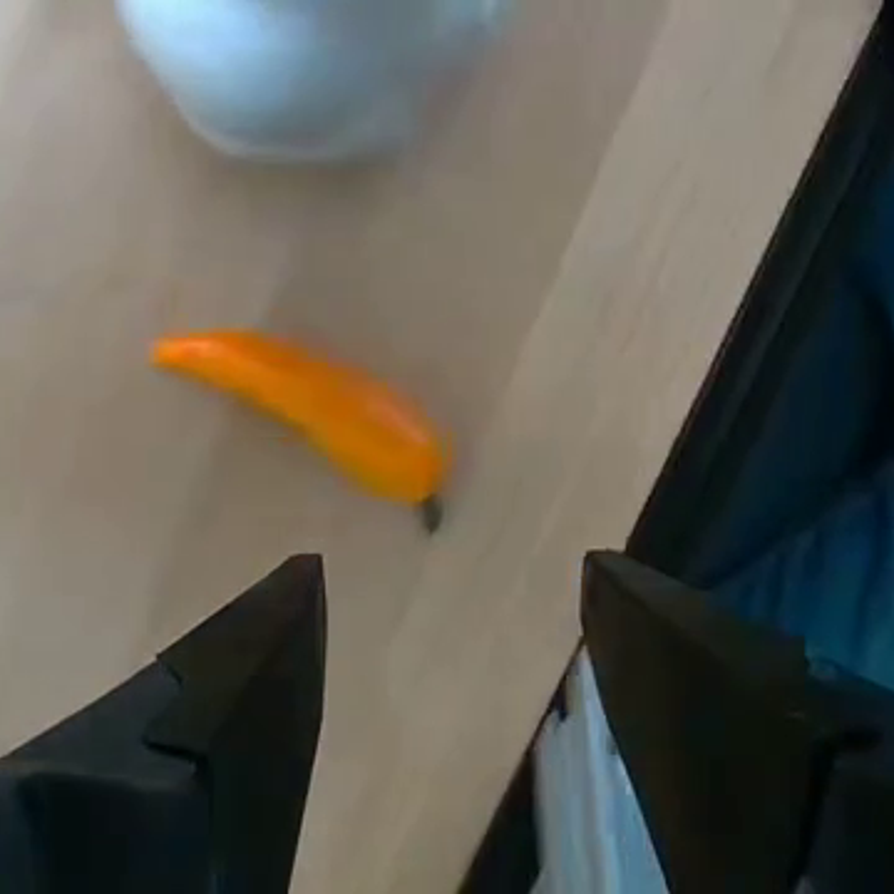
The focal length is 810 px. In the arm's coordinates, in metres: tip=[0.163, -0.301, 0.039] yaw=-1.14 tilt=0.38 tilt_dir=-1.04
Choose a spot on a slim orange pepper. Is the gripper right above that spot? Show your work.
Slim orange pepper: pixel (353, 418)
Going straight down, the gripper lands at: (340, 490)
Error right in the picture ≈ -0.001 m
Error up in the picture ≈ 0.016 m
Picture right, in the arm's axes = (cos(yaw), sin(yaw)) = (cos(-1.14), sin(-1.14)) = (0.418, -0.909)
Picture up, in the arm's axes = (-sin(yaw), cos(yaw)) = (0.909, 0.418)
Move = error right × picture right + error up × picture up = -0.001 × (0.418, -0.909) + 0.016 × (0.909, 0.418) = (0.014, 0.008) m
Goal = tip + move = (0.163, -0.301) + (0.014, 0.008) = (0.177, -0.293) m
Distance to move = √(0.014² + 0.008²) = 0.016 m
Lined up (within 0.02 m)? 0.016 < 0.02, so yes
